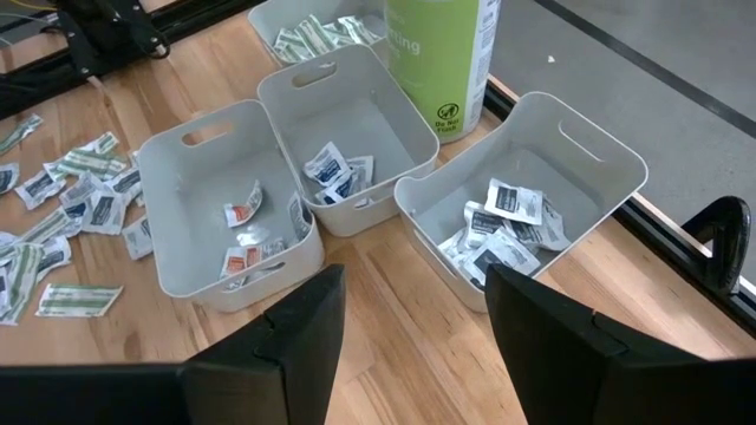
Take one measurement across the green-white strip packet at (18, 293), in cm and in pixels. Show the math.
Actual size ~ 8.7 cm
Endpoints: (12, 325), (30, 244)
Apparent size = sqrt((30 - 12)**2 + (325 - 244)**2) = 83 px
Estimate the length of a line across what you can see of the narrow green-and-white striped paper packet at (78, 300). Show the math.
Actual size ~ 3.2 cm
Endpoints: (78, 317), (79, 286)
Apparent size = sqrt((79 - 78)**2 + (317 - 286)**2) = 31 px
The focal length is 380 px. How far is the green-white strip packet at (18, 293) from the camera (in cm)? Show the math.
Depth = focal length * actual size / apparent size = 380 * 8.7 / 83 = 39.8 cm
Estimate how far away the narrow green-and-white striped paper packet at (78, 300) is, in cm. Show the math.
Depth = focal length * actual size / apparent size = 380 * 3.2 / 31 = 39.2 cm
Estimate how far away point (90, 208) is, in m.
0.451
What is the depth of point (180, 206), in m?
0.431
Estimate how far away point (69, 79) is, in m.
0.562
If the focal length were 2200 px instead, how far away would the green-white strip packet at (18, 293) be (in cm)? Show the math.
Depth = focal length * actual size / apparent size = 2200 * 8.7 / 83 = 230.6 cm
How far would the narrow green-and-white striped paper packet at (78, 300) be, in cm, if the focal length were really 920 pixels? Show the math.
Depth = focal length * actual size / apparent size = 920 * 3.2 / 31 = 95.0 cm
